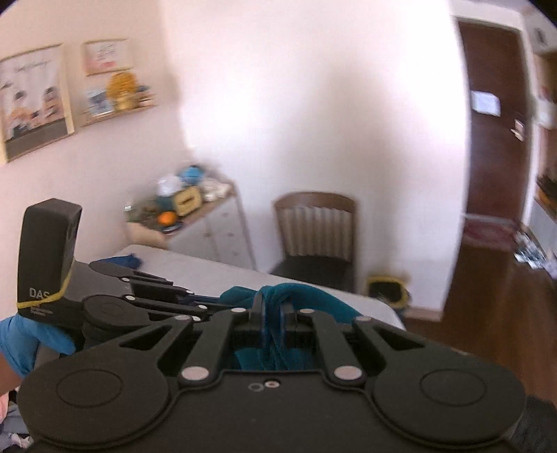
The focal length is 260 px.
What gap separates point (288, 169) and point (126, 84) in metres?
0.975

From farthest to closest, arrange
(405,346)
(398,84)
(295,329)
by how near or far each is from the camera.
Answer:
(398,84), (295,329), (405,346)

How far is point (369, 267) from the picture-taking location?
53.91 inches

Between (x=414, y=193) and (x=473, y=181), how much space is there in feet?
5.826

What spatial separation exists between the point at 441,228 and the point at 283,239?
0.841m

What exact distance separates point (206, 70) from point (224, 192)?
0.736m

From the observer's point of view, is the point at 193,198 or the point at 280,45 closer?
the point at 280,45

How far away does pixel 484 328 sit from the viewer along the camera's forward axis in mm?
1136

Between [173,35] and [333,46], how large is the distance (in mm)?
1051

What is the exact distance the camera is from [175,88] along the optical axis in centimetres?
136.7

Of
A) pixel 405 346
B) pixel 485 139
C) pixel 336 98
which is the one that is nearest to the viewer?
pixel 405 346

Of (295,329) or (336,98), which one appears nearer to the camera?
(295,329)

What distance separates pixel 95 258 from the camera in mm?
1102

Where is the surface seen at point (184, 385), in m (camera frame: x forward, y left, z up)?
(0.052, 0.022, -0.034)

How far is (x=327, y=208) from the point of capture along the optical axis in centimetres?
127.3

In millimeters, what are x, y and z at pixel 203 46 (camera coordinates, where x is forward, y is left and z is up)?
(1138, 420, 1107)

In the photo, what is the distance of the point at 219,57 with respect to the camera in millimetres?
1141

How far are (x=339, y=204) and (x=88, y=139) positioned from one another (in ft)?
4.276

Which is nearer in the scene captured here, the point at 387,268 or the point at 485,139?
the point at 387,268

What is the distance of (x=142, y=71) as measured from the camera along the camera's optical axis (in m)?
1.142

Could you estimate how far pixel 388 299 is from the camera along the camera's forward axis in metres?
1.248

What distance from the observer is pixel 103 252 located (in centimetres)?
114.3

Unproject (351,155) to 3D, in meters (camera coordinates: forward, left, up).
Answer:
(1.120, -0.340, 0.391)
